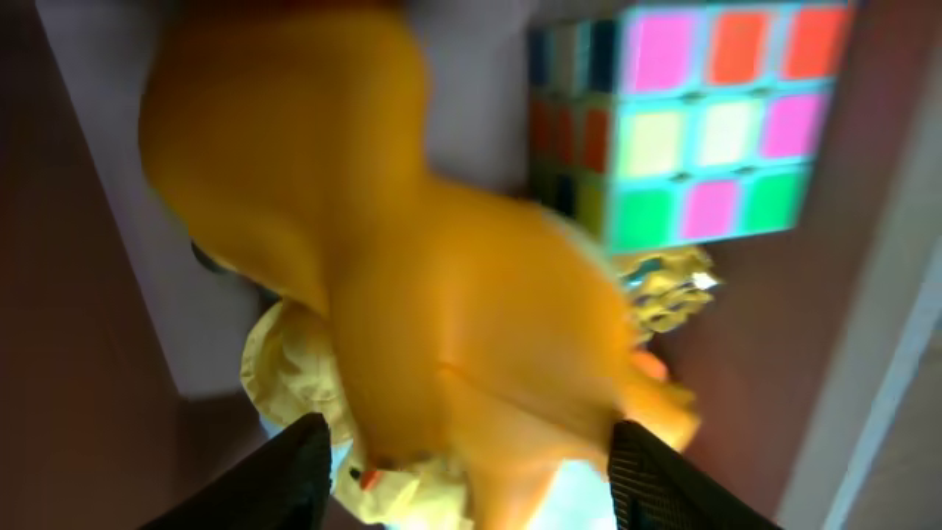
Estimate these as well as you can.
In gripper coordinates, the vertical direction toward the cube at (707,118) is up.
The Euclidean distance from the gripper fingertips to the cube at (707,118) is 8.8cm.
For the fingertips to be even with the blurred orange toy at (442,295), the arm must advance 0.7cm.
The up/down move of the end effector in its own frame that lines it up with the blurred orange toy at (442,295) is 2.8cm up.
